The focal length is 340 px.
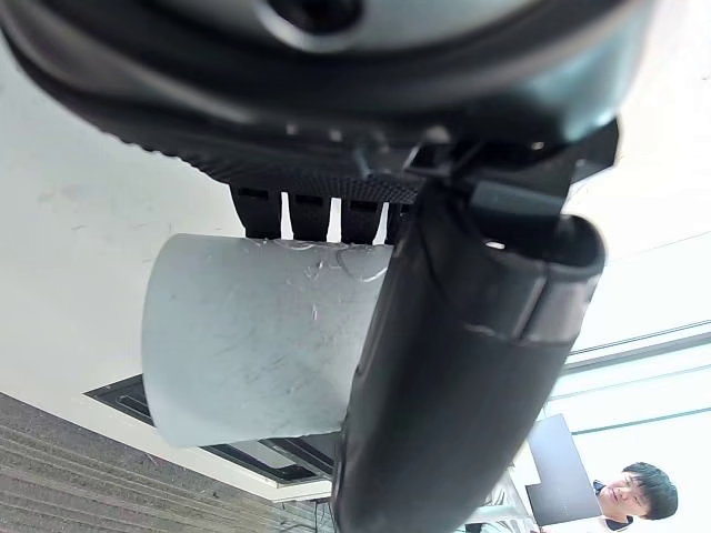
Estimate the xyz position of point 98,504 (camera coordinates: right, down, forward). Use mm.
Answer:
(-510, 423, 627)

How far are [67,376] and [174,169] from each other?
1.453ft

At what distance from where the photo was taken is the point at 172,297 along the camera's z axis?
0.317 ft

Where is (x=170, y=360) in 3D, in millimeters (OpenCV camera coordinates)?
(-56, 23, 94)

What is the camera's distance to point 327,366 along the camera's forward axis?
99 millimetres

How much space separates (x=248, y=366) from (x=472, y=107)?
0.280 ft

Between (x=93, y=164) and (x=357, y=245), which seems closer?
(x=357, y=245)

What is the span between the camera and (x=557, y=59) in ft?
0.139

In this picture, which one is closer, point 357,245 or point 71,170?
point 357,245

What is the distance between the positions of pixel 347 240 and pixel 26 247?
0.409 metres

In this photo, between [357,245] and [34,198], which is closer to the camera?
[357,245]

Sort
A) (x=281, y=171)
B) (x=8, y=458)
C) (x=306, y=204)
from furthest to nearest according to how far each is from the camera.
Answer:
1. (x=8, y=458)
2. (x=306, y=204)
3. (x=281, y=171)

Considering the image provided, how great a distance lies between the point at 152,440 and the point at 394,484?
83.3 centimetres

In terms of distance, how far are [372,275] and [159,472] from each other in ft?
2.969

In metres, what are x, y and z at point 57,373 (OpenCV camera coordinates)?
(-0.473, 0.143, 0.508)

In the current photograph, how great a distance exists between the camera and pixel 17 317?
420mm

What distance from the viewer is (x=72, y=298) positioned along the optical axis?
15.69 inches

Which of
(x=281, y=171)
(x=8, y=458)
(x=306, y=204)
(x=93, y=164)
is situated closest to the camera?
(x=281, y=171)

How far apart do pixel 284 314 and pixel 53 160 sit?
321 mm

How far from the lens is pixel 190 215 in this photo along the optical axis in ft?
1.058

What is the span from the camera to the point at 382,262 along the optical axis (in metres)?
0.112

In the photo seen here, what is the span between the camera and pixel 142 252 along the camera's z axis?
13.90 inches

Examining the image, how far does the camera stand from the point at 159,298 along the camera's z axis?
0.096 meters
